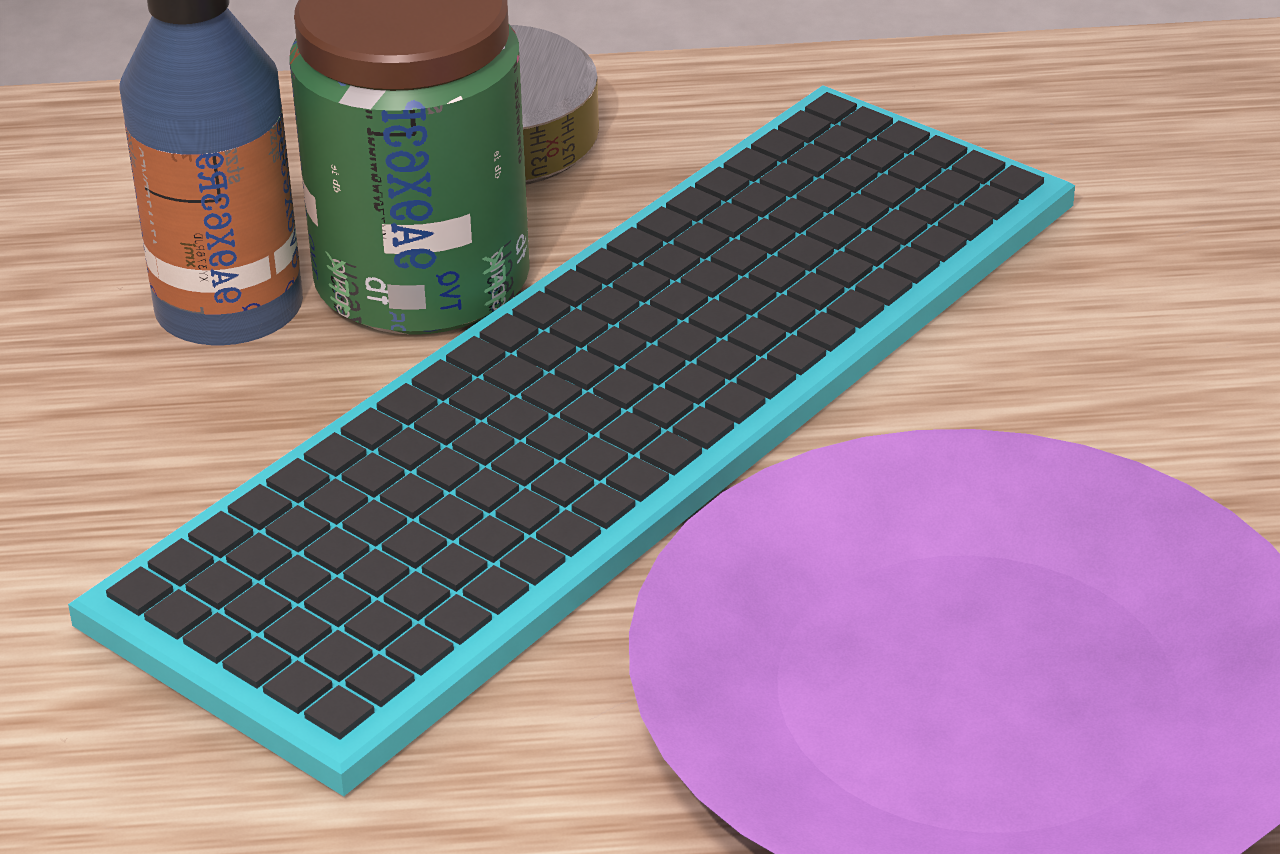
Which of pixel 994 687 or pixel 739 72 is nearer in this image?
pixel 994 687

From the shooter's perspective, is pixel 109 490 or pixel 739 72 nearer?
pixel 109 490

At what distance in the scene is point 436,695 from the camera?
0.880 m

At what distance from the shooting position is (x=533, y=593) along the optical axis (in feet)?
3.006

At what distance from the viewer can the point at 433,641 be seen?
893 millimetres

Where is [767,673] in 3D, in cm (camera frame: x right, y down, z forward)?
(4.2, 8.2, 89.6)

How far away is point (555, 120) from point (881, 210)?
14.3 cm

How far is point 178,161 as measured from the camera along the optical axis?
100.3cm

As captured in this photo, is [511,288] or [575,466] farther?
[511,288]

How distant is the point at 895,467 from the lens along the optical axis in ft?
3.154

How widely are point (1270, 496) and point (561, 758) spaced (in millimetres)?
284

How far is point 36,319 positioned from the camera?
1.071 meters

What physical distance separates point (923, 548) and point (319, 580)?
0.692 ft

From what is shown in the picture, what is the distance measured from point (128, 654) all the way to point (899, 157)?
0.404 meters

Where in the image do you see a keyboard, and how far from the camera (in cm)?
(562, 434), 98.0 cm

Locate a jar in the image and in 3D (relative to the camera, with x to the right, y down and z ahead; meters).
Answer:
(411, 159), at (-0.085, -0.100, 1.002)

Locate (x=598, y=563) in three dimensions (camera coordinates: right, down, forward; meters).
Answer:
(-0.014, 0.047, 0.930)

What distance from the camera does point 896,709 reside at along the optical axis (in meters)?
0.883

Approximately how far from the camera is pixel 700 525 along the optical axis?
932 millimetres
